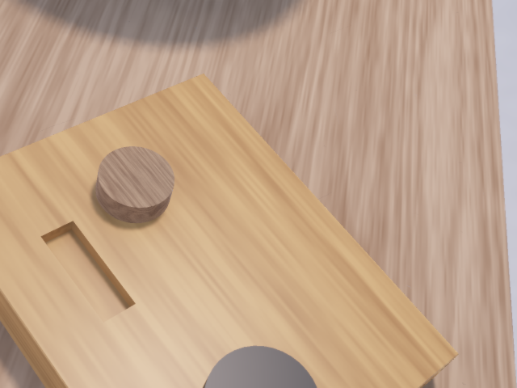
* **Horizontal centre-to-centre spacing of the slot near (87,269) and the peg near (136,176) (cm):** 4.9
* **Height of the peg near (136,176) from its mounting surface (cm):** 1.3
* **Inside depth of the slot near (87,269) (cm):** 0.7
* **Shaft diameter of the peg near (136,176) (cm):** 3.6
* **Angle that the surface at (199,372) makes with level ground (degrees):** 0
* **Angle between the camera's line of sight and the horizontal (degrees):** 51
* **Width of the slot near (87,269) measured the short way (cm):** 1.7
